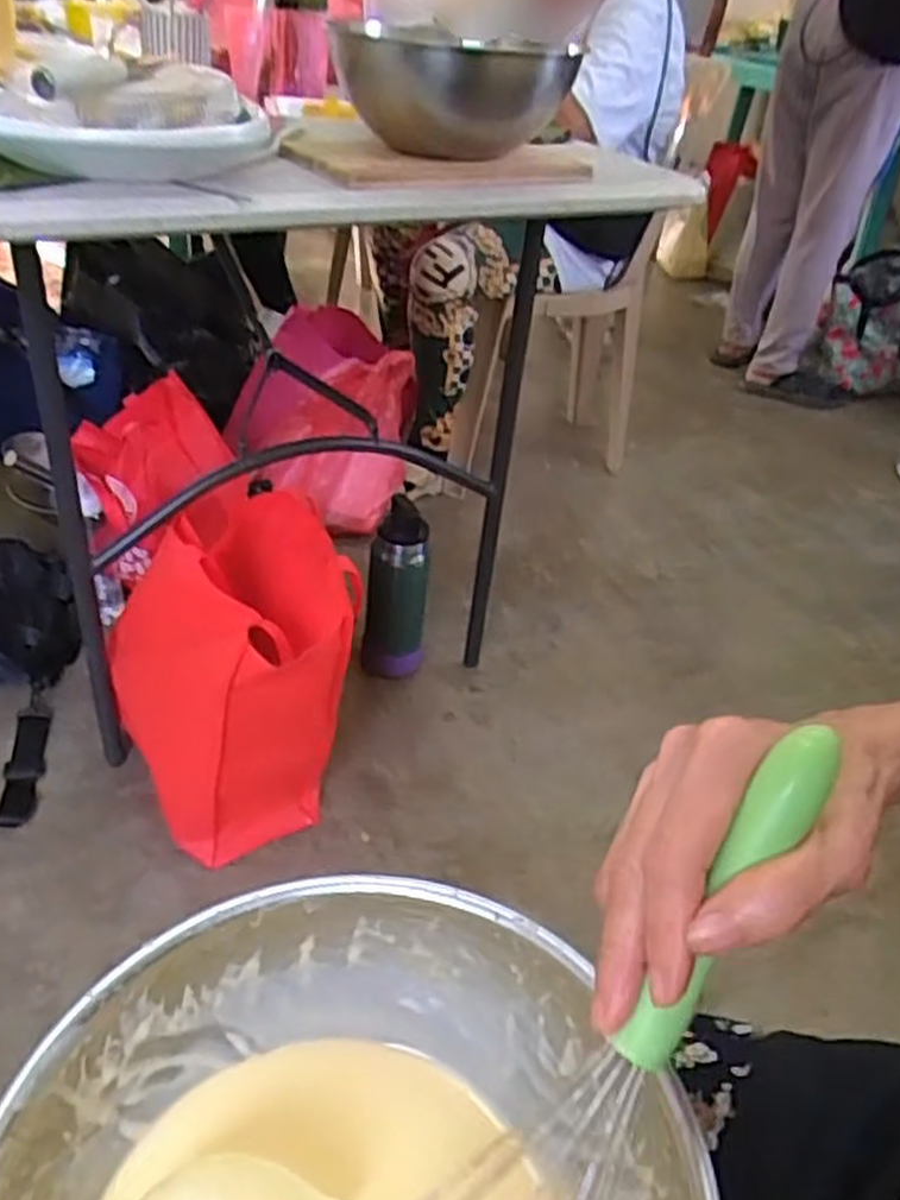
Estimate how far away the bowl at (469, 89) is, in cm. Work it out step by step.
Opposite edges: (328, 32), (578, 72)
True span ≈ 23.0 cm
Apparent span = √((578 - 328)² + (72 - 32)²) = 253 px
Focal length ≈ 910 px
Distance from the camera = focal length · true span / apparent span = 910 · 23.0 / 253 = 82.7 cm
